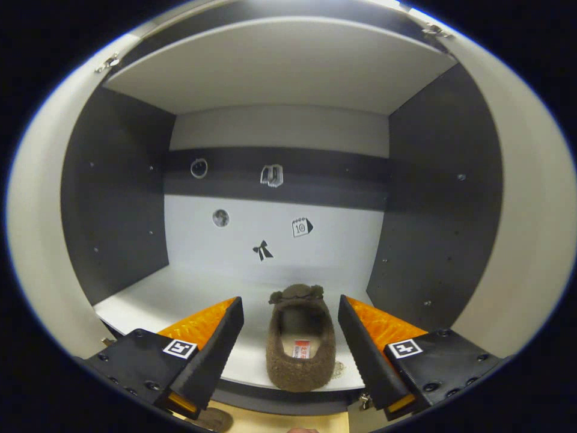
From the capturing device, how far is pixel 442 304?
131 mm

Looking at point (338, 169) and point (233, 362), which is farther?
point (338, 169)

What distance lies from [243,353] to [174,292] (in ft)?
0.71

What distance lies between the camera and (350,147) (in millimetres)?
347

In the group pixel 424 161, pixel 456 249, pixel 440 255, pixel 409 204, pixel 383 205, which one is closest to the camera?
pixel 456 249

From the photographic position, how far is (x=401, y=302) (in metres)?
0.22

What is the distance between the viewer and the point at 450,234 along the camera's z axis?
0.15 metres

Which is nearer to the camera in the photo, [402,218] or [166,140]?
[402,218]

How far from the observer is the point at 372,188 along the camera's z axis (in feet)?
1.16

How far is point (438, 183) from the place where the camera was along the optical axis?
176 mm

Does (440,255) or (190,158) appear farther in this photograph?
(190,158)

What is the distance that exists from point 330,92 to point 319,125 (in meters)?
0.09

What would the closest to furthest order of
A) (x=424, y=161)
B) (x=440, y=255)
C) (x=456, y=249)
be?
(x=456, y=249) → (x=440, y=255) → (x=424, y=161)

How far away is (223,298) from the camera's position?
0.33 meters

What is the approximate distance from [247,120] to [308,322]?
0.42m

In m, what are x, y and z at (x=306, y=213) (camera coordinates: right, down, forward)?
(0.035, -0.007, 0.376)

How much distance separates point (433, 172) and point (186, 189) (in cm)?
45.7

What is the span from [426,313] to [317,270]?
0.26 metres

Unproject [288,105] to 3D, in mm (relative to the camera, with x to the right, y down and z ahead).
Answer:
(-1, -265, 343)

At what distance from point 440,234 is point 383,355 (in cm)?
17.2

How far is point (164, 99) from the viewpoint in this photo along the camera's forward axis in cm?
26.4

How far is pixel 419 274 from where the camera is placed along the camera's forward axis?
0.645 feet

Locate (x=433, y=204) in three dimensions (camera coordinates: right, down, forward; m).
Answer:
(0.177, -0.019, 0.188)
